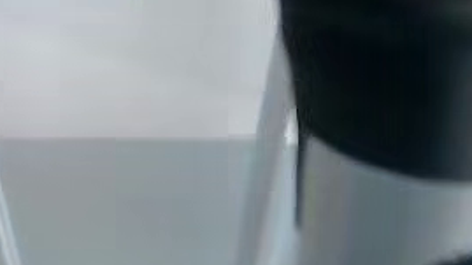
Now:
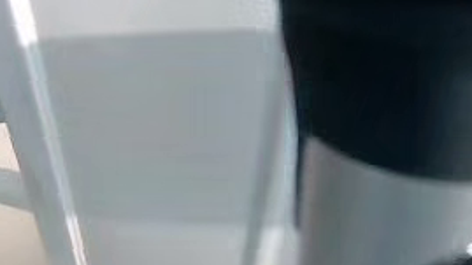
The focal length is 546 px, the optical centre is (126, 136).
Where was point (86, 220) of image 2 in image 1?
out of view
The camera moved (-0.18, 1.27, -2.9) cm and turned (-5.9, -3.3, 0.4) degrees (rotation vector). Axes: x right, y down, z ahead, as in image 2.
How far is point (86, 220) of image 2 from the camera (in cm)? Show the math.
Same point in image 1: out of view, so can't triangulate
Depth ≈ 34.0 cm
